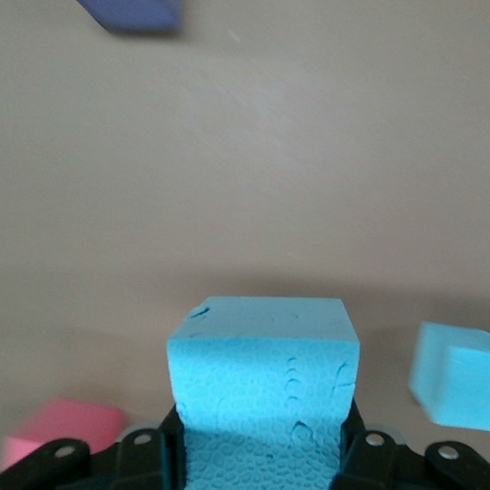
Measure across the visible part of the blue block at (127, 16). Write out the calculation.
Actual span: about 6.0 cm
Opposite edges: (92, 16), (179, 16)
Span in pixels = 179 - 92 = 87 px
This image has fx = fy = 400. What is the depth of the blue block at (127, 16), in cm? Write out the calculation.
Depth = focal length * actual span / span in pixels = 400 * 6.0 / 87 = 27.6 cm
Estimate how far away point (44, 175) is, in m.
0.321
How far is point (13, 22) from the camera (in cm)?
30.5
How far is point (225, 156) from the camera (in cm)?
32.4
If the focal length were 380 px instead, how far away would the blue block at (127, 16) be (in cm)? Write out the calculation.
Depth = focal length * actual span / span in pixels = 380 * 6.0 / 87 = 26.2 cm
